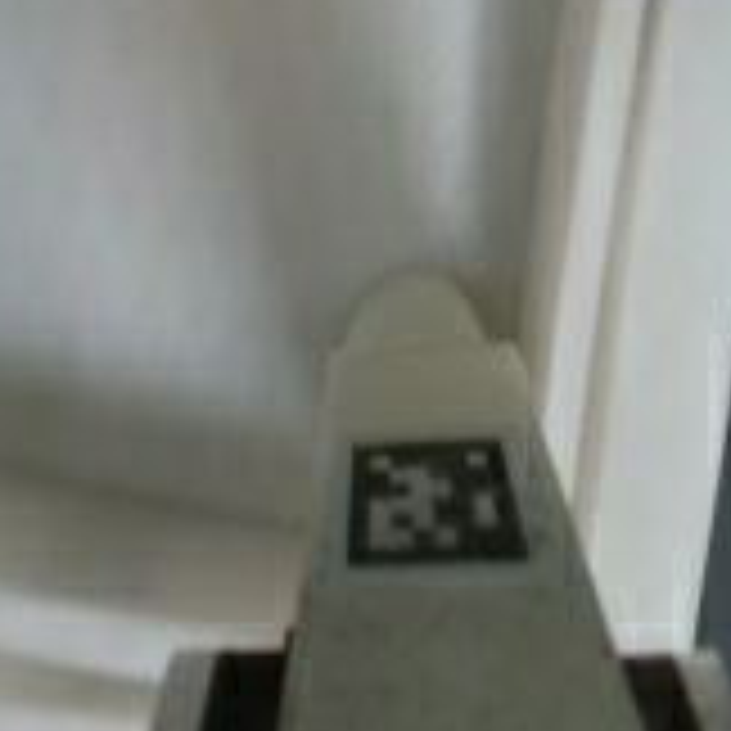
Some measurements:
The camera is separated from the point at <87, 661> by 133 millimeters.
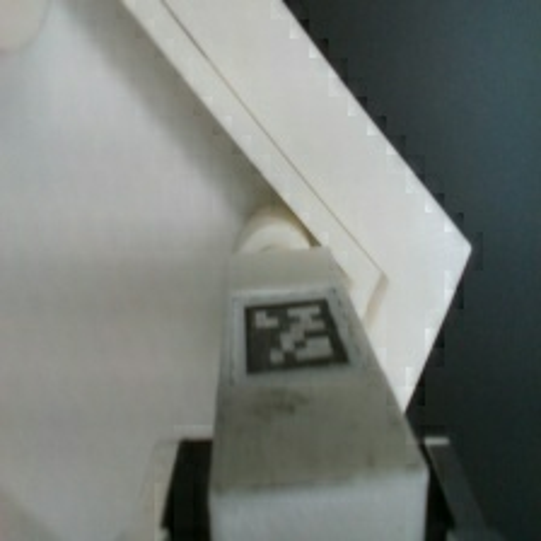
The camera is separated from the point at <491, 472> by 170 millimeters.
